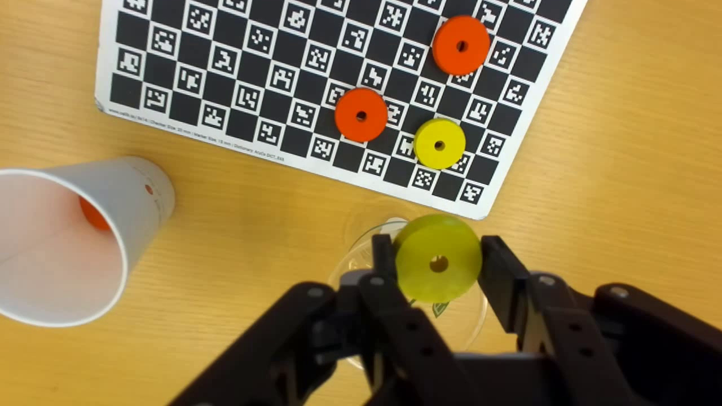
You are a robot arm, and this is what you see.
**Question:** Tell me which of the white cup near (133, 188) and point (397, 304) sits nearer to the lens.
[A] the white cup near (133, 188) [B] point (397, 304)
**Answer:** B

**Question:** Taking depth into account, what's the distance between the board near (225, 96) and point (696, 271)?
[A] 419 mm [B] 220 mm
**Answer:** A

**Question:** How far away from the viewer does the board near (225, 96) sit?
[A] 146 mm [B] 289 mm [C] 74 mm [D] 570 mm
**Answer:** B

**Question:** camera to point (696, 271) distance pls
[A] 728 mm [B] 365 mm [C] 1455 mm
**Answer:** B

